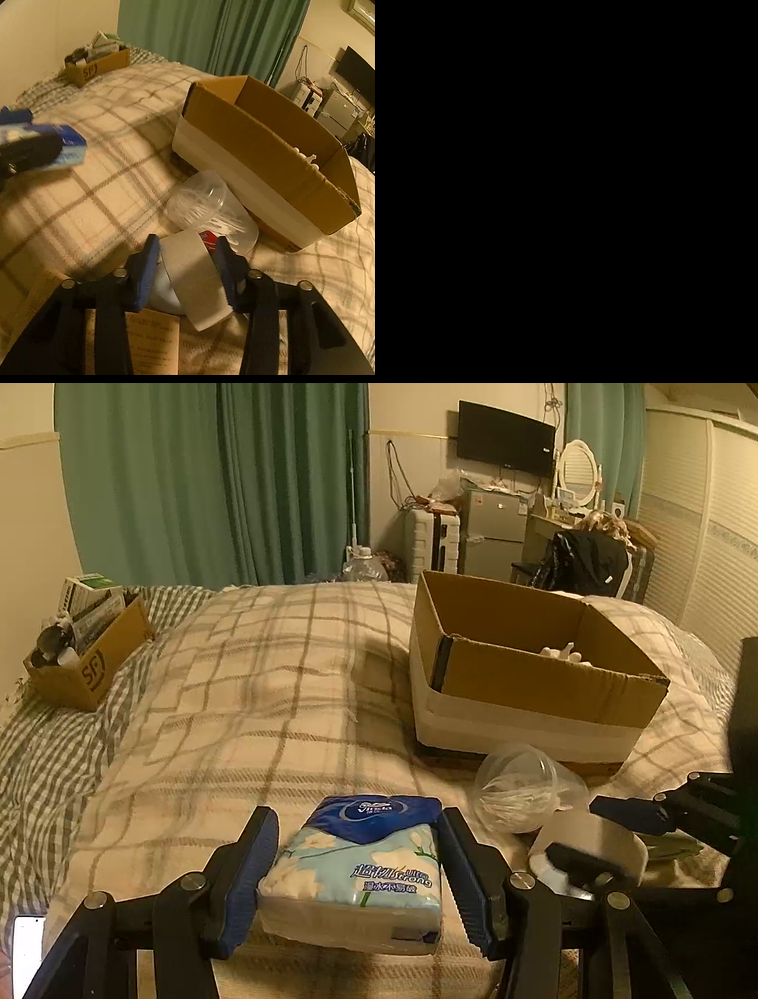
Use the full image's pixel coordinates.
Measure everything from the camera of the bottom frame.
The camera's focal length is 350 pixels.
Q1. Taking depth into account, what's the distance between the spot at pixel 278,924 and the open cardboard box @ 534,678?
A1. Close to 21.0 cm.

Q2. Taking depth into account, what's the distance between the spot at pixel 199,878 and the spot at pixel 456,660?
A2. Close to 19.1 cm.

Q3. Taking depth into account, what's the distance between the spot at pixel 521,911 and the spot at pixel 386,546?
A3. Close to 245.5 cm.

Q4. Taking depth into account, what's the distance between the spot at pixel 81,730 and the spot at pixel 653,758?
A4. Close to 69.4 cm.

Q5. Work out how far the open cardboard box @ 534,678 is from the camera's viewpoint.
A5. It's roughly 22.2 cm from the lens.

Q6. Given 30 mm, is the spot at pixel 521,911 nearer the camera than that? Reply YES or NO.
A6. NO

